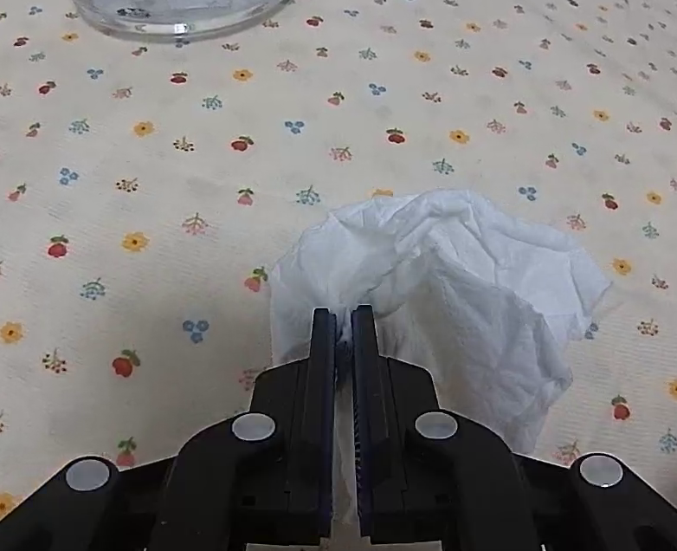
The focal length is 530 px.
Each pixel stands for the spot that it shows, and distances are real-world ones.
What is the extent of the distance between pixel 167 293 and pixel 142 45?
0.412 ft

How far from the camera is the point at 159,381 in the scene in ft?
0.43

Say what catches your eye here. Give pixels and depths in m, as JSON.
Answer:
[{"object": "crumpled tissue", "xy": [448, 292], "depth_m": 0.118}]

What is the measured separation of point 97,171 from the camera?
0.17 meters

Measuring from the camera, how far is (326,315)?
11.7 centimetres

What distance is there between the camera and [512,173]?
189mm

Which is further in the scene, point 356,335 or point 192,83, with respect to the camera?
point 192,83

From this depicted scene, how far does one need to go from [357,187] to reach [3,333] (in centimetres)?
12.1

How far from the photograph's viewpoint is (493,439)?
76mm

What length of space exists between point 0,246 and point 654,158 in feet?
0.86

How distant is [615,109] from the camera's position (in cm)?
22.2

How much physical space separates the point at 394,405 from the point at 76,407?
0.09 metres

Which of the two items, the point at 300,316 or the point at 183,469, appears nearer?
the point at 183,469

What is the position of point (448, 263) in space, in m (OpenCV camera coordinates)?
(0.024, -0.002, 0.117)

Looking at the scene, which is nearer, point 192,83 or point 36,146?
point 36,146

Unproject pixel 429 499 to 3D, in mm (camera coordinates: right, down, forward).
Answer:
(13, 32, 70)

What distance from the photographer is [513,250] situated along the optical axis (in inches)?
4.84

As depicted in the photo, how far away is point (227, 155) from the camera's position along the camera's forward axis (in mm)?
176
